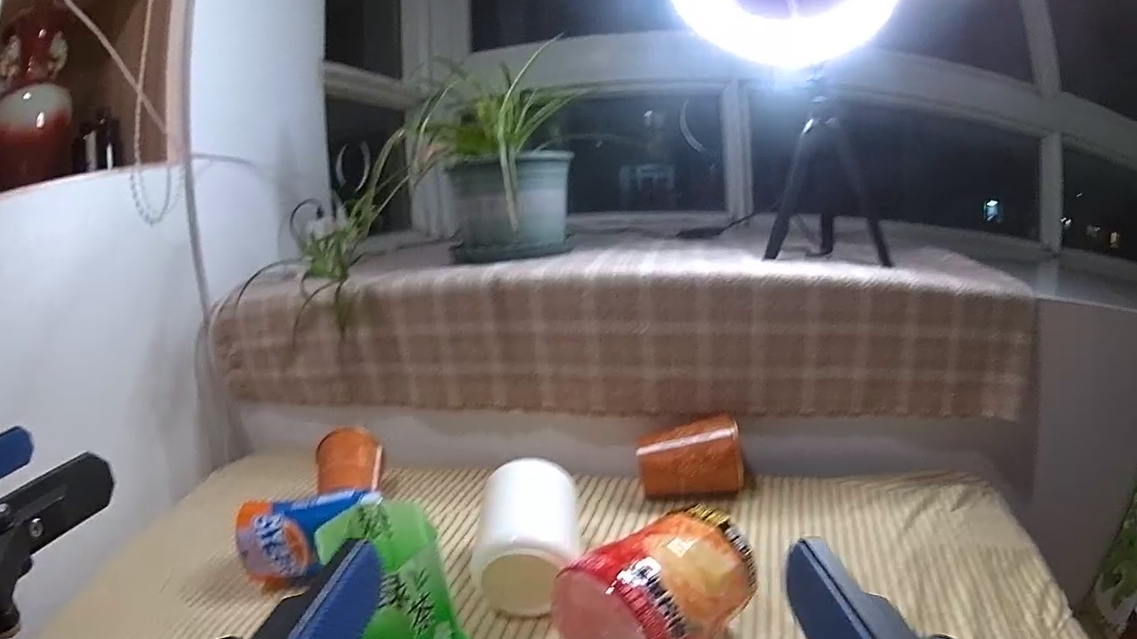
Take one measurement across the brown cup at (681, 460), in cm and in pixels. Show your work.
Physical span ~ 8.4 cm
Edges: (639, 466), (741, 452)
Span in pixels = sqrt((741 - 639)**2 + (466 - 452)**2) = 103 px
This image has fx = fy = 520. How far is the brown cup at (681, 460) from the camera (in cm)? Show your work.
Depth = focal length * physical span / span in pixels = 520 * 8.4 / 103 = 42.4 cm
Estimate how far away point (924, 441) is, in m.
0.421
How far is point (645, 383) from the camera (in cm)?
45.2
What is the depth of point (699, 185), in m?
1.082
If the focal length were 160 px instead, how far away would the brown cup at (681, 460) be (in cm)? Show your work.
Depth = focal length * physical span / span in pixels = 160 * 8.4 / 103 = 13.0 cm
